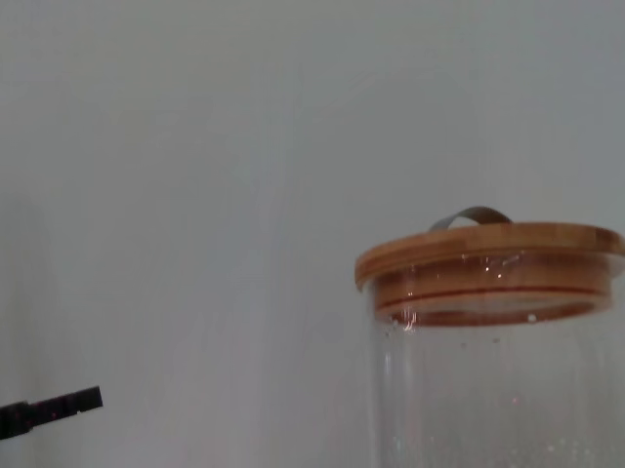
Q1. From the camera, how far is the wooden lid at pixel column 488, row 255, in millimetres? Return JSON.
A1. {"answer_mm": 272}

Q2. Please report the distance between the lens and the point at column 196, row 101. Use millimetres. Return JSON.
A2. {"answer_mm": 461}

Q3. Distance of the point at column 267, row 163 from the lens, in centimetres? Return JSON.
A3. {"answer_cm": 44}

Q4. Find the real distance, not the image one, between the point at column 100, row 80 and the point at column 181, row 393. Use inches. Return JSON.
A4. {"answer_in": 10}

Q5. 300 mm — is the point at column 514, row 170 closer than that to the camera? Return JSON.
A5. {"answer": false}

